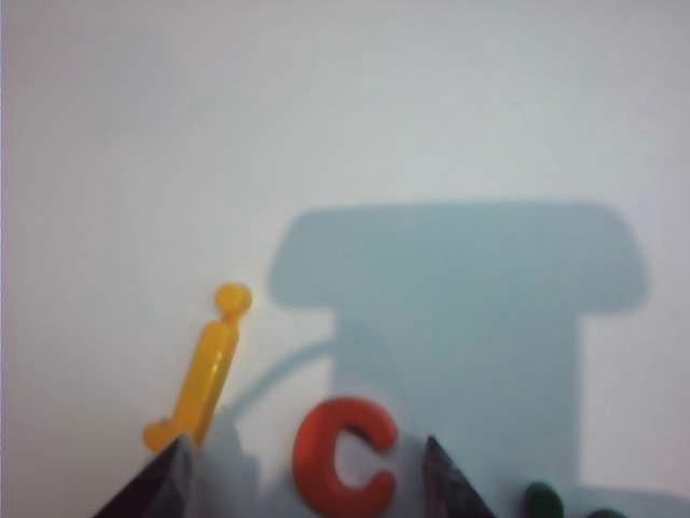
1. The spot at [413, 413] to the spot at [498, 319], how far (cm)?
approx. 2.7 centimetres
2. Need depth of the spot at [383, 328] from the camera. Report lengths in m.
approx. 0.111 metres
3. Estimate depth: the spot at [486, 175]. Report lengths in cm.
approx. 11.3 centimetres
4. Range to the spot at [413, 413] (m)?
approx. 0.106 metres
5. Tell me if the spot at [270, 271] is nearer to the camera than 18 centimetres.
yes
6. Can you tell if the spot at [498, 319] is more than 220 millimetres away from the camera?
no
